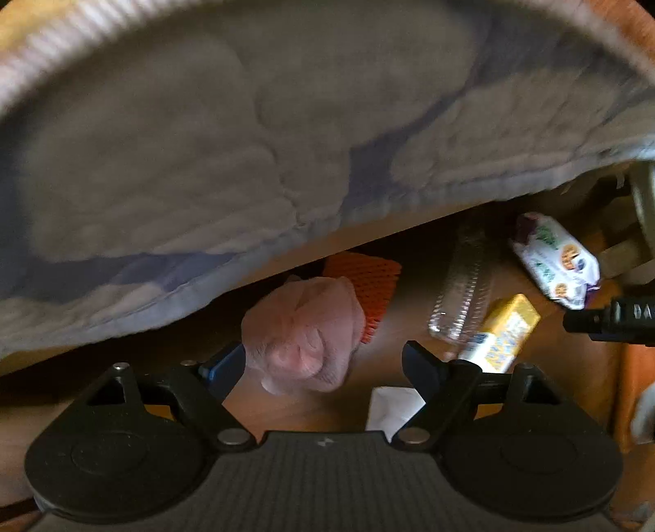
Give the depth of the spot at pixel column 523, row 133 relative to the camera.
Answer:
83 millimeters
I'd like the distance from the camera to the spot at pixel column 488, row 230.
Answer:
369 millimeters
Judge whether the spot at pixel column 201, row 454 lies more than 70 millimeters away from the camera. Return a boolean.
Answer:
false
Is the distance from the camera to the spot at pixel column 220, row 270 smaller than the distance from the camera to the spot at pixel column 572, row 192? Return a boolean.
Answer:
true
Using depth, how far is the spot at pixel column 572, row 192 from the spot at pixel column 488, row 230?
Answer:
211 millimeters
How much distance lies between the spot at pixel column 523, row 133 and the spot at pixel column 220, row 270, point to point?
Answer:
124 millimeters
